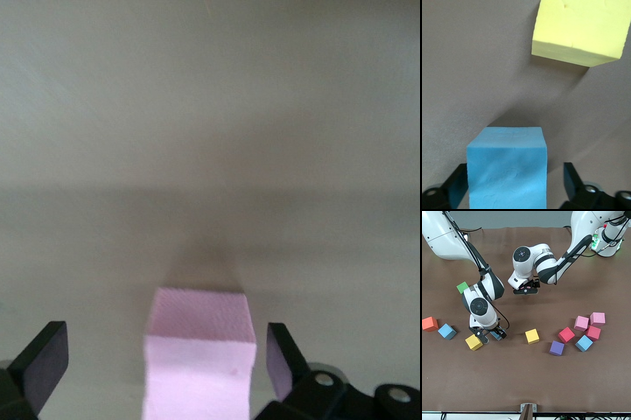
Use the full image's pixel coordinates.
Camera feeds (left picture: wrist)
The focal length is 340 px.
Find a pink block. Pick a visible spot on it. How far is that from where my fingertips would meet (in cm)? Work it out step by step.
Where the fingertips would meet: pixel (167, 342), depth ≈ 16.4 cm
Pink block: pixel (199, 350), depth ≈ 17.9 cm
Ahead = object depth - fingertip depth = 17.9 - 16.4 = 1.5 cm
Right of the fingertips ≈ 1.6 cm
Down from the fingertips ≈ 1.0 cm
Distance = √(ahead² + right² + down²) = √(1.5² + 1.6² + 1.0²) = 2.4 cm
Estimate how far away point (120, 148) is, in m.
0.213
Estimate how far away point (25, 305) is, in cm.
24.0
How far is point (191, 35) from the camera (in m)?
0.198
